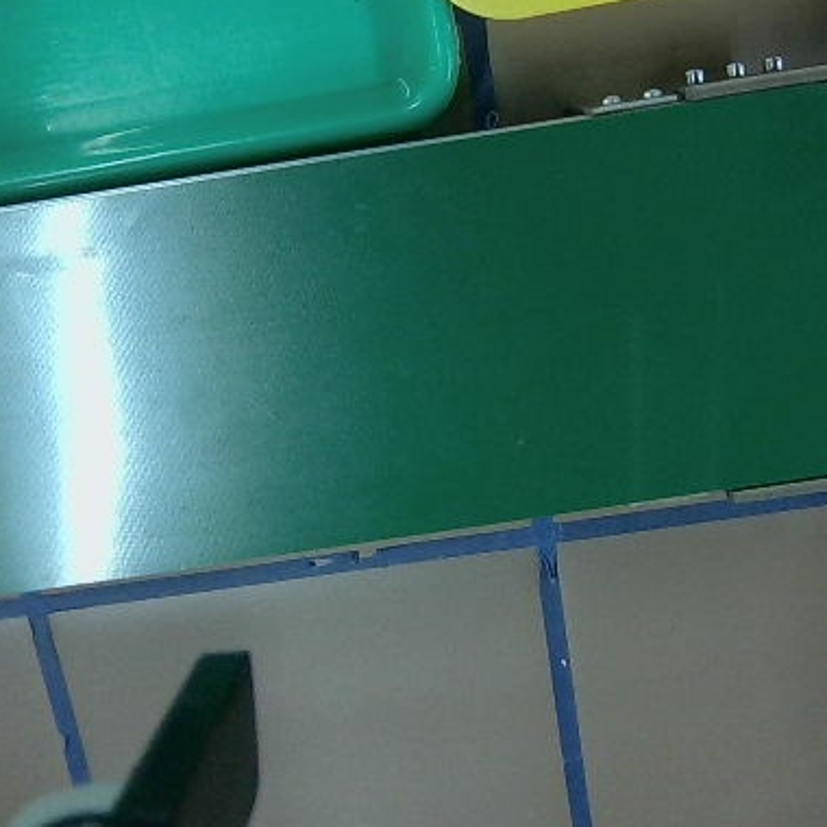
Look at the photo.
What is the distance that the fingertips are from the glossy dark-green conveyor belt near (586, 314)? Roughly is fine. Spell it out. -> twenty-two centimetres
